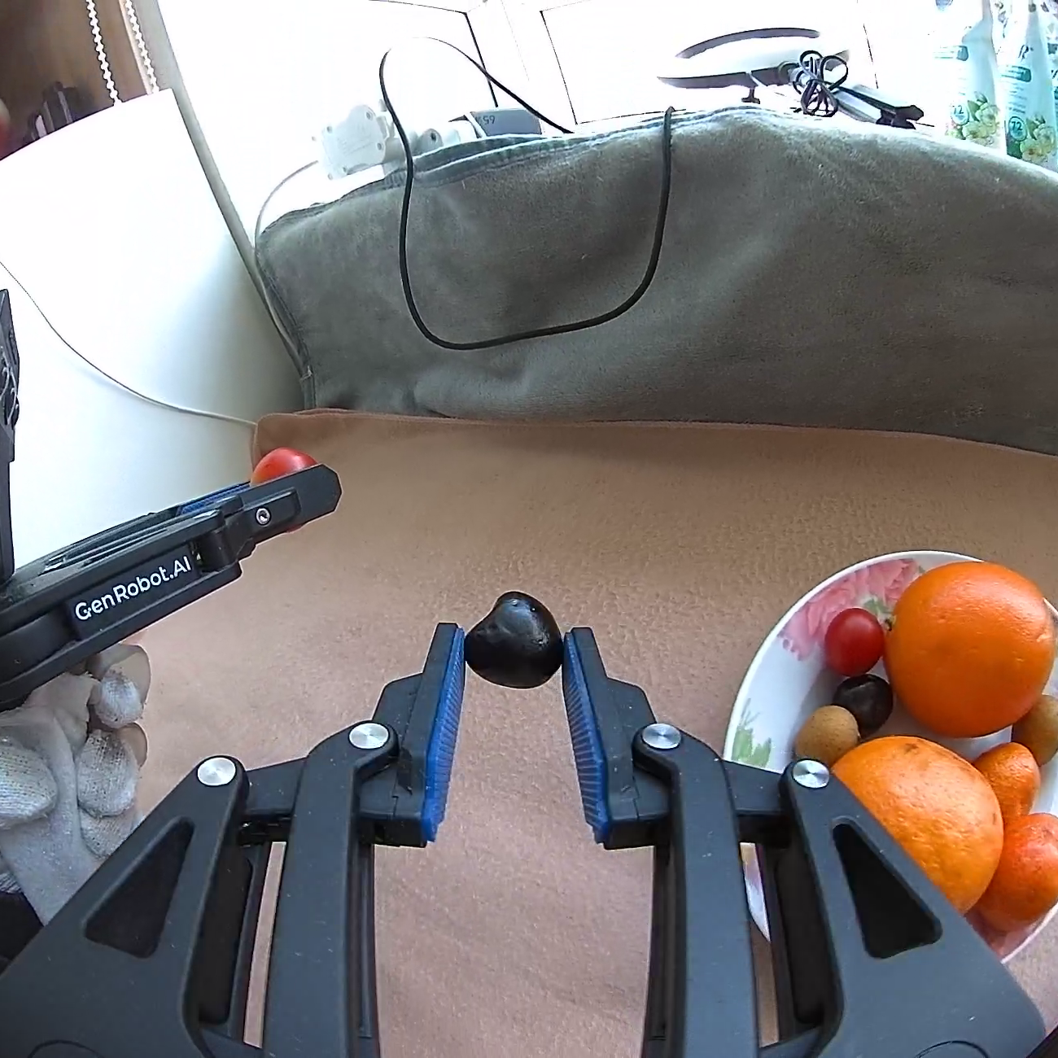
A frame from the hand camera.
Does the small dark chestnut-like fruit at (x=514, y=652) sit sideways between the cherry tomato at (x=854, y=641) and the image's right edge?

no

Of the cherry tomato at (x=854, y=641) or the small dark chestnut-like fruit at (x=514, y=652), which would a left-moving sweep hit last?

the small dark chestnut-like fruit

